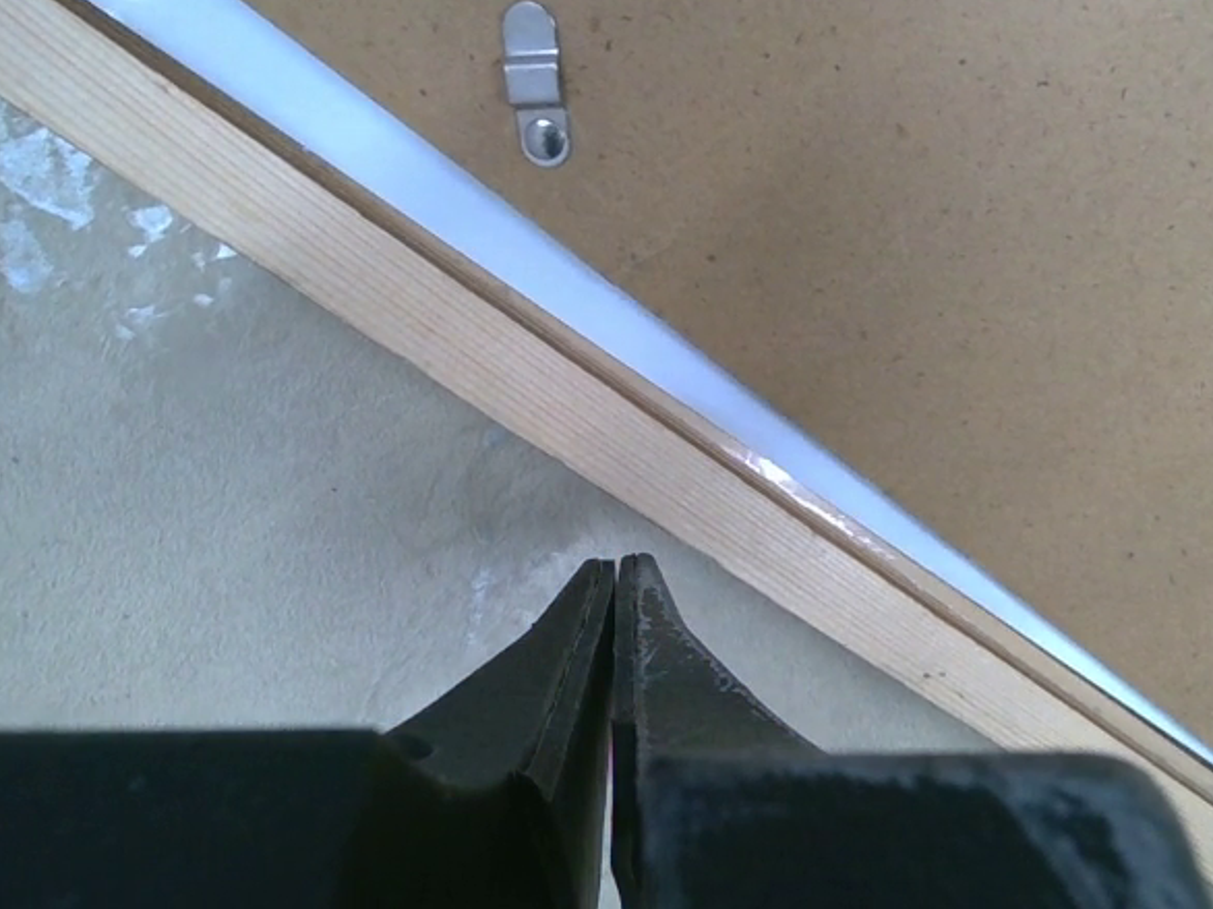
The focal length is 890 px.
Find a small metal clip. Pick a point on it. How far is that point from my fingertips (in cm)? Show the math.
Where the fingertips would meet: at (620, 575), depth ≈ 14.8 cm
Small metal clip: at (528, 27), depth ≈ 12.1 cm
Forward = object depth - fingertip depth = 12.1 - 14.8 = -2.7 cm
Right of the fingertips ≈ -1.1 cm
Down from the fingertips ≈ -7.9 cm
Straight-line distance = √(forward² + right² + down²) = √((-2.7)² + (-1.1)² + (-7.9)²) = 8.4 cm
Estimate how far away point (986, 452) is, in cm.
14.9
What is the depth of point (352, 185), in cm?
13.0
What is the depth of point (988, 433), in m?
0.148
